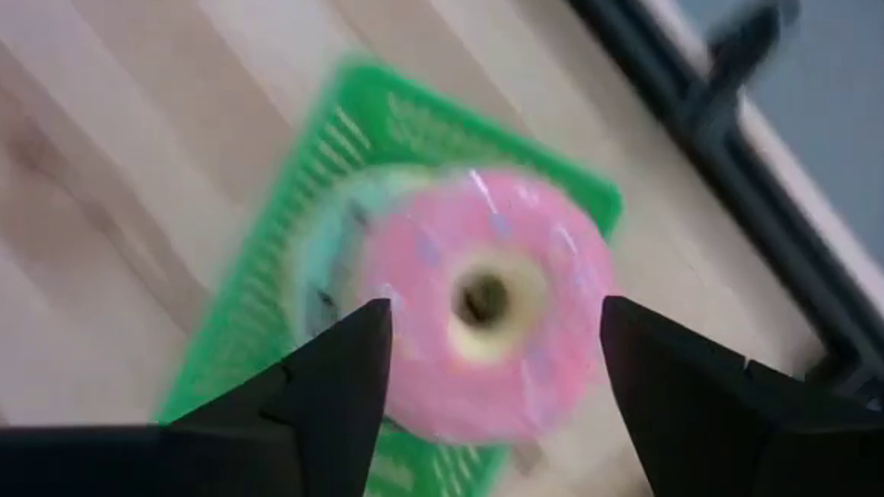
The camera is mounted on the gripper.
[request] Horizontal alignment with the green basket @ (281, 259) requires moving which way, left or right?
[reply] left
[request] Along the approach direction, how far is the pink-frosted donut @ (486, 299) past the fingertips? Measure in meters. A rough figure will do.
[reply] 0.03
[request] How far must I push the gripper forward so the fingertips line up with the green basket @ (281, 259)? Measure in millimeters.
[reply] 61
